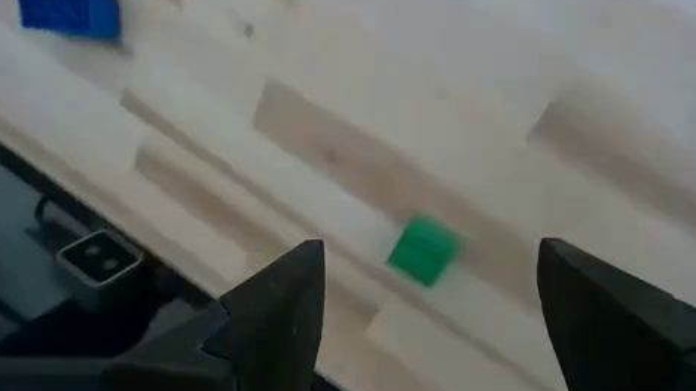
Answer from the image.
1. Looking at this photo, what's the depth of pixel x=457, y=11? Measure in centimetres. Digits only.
25.6
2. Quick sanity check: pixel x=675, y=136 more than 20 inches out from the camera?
no
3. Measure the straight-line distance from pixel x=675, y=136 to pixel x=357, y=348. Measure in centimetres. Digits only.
24.4
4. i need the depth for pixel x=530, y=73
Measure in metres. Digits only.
0.251
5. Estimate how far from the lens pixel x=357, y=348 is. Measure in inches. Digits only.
13.9
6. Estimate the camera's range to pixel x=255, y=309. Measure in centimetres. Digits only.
7.5
